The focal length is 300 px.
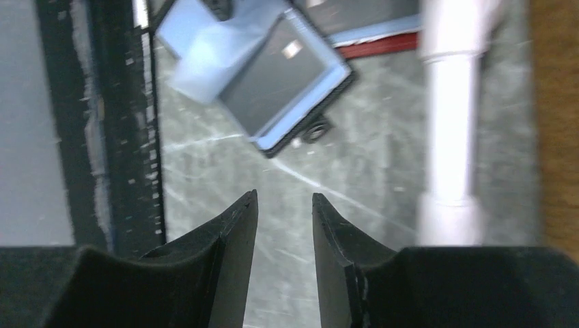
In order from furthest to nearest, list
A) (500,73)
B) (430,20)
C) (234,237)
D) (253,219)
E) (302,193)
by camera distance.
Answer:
(302,193) → (500,73) → (430,20) → (253,219) → (234,237)

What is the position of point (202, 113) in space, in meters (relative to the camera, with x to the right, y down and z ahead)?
(-0.084, -0.044, 0.270)

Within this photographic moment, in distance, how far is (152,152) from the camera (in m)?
0.291

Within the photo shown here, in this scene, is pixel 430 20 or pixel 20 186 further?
pixel 20 186

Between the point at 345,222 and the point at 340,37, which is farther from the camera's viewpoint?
the point at 340,37

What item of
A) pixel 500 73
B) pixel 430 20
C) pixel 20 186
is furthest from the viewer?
pixel 20 186

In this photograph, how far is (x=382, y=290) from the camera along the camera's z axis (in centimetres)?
4.1

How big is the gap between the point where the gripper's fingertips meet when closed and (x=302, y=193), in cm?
11.8

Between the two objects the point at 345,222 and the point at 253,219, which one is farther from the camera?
the point at 253,219

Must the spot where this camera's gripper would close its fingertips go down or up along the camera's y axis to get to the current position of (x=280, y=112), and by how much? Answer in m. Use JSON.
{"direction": "up", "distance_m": 0.060}

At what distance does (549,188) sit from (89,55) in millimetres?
393

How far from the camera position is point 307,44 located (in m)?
0.225

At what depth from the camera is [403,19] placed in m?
0.206

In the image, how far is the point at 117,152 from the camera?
11.81 inches

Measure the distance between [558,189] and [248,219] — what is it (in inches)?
7.90

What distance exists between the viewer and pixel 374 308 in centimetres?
4.5

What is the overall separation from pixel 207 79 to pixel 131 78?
0.089 metres

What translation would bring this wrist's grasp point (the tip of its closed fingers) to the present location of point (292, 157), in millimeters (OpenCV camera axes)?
(4, -23, 111)

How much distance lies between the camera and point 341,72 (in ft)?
0.737

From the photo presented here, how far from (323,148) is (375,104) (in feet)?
0.180

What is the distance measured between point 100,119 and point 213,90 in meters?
0.136

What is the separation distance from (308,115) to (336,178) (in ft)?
0.197

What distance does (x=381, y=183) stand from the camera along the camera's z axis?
24.8 cm

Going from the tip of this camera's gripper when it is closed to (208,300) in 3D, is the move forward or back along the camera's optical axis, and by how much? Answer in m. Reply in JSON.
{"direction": "back", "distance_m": 0.083}

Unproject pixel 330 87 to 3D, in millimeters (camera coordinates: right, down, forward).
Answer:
(28, -58, 229)

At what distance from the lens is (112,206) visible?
0.318 meters

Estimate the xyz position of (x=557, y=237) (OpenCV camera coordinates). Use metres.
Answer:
(0.179, 0.051, 0.200)
